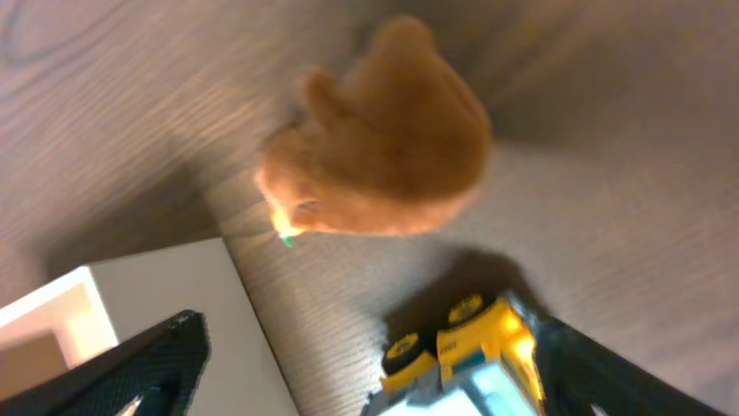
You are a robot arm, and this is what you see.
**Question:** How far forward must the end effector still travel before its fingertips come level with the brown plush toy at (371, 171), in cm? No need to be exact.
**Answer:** 8 centimetres.

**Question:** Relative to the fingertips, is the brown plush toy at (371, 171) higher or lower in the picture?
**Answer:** Higher.

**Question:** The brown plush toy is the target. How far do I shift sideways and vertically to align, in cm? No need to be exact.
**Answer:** 0 centimetres right; 2 centimetres up.

